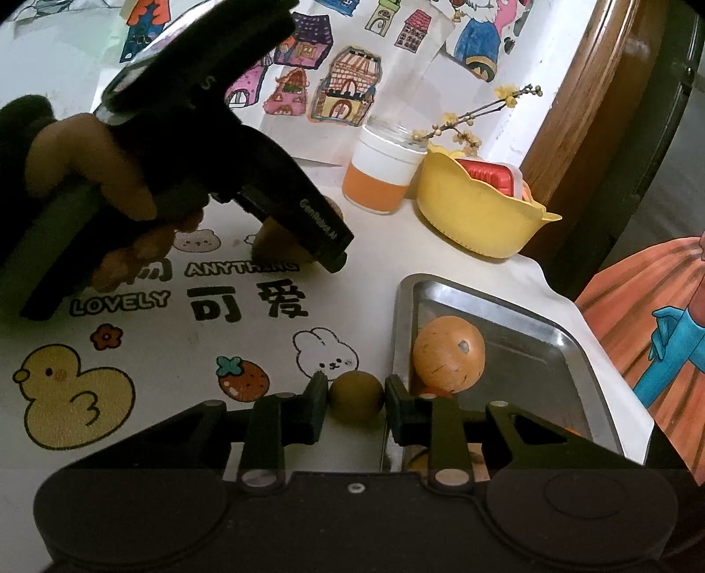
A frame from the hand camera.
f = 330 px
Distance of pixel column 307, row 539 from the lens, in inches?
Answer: 1.6 inches
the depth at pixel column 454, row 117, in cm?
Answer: 33.1 centimetres
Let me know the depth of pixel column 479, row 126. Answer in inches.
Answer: 18.3 inches
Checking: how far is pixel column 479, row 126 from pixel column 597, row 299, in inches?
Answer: 17.5 inches
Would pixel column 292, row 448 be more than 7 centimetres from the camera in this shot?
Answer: yes
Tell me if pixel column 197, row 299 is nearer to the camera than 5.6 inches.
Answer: no
